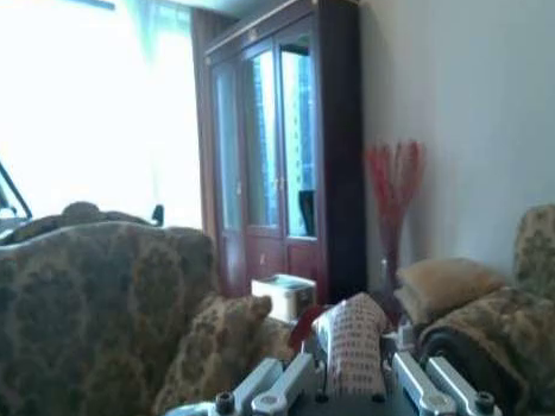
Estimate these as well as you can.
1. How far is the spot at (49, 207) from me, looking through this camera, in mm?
3263 mm
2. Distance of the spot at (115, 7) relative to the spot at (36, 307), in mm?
2739 mm
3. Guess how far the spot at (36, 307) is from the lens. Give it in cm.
137.2 cm
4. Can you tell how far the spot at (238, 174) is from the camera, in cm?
333.3 cm
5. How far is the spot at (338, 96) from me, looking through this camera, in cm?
258.7 cm
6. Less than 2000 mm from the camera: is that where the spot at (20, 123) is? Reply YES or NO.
NO
